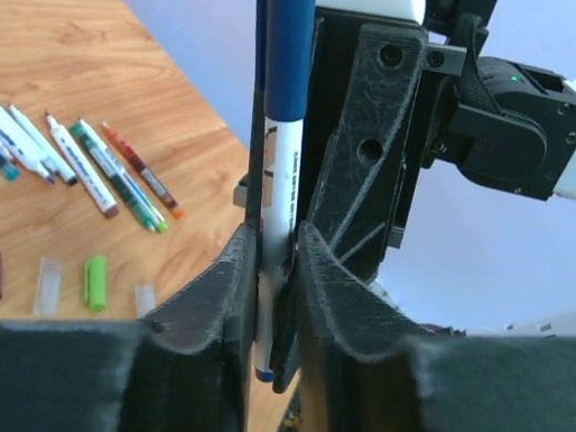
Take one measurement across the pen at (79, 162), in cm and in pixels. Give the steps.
Actual size ≈ 11.1 cm
Endpoints: (45, 112), (115, 215)
Size in the image = sqrt((115 - 45)^2 + (215 - 112)^2) = 125 px
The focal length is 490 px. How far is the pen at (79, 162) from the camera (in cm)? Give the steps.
Depth = focal length * actual size / size in the image = 490 * 11.1 / 125 = 43.5 cm
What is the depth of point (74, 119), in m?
0.453
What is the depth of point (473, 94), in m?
0.242
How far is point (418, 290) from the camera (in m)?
0.714
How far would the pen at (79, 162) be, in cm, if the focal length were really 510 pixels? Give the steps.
Depth = focal length * actual size / size in the image = 510 * 11.1 / 125 = 45.3 cm
